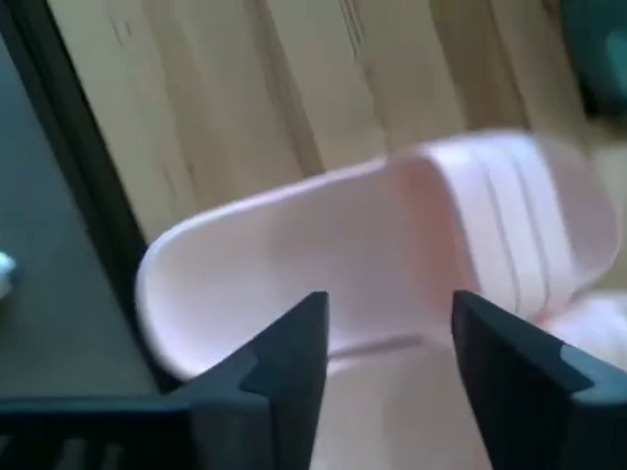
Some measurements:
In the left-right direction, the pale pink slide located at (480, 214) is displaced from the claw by 49 millimetres to the right.
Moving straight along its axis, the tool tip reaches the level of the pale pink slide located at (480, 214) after 98 millimetres.
